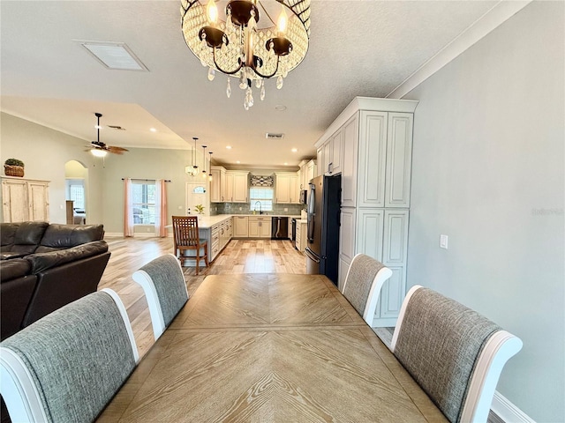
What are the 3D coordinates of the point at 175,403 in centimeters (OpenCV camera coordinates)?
(-31, 55, 68)

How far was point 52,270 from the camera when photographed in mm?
2174

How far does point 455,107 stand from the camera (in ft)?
6.47

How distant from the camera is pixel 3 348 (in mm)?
569

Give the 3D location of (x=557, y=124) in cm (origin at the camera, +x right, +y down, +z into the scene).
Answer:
(148, -47, 128)

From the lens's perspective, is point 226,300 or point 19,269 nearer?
point 226,300

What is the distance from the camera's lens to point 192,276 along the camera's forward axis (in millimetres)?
4234

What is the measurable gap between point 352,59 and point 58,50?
8.63 ft

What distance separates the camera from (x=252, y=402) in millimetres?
693

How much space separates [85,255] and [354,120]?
3.38 meters

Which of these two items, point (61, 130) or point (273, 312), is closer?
point (273, 312)

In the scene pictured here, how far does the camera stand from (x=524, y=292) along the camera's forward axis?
142 centimetres

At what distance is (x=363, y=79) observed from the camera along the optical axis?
2482 millimetres

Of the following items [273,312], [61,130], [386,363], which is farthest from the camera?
[61,130]

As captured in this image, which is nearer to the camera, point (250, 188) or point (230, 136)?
point (230, 136)

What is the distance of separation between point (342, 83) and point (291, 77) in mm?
555

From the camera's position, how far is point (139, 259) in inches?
207

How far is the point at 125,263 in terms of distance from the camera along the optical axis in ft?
16.1

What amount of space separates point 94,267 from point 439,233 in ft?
12.3

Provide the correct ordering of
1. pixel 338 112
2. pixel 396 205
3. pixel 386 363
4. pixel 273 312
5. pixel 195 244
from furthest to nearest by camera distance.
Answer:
pixel 195 244 → pixel 338 112 → pixel 396 205 → pixel 273 312 → pixel 386 363

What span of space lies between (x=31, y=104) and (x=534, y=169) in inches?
286

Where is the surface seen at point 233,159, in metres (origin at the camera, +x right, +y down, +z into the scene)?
(-1.58, -1.66, 7.61)

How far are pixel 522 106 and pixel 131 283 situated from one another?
488 cm
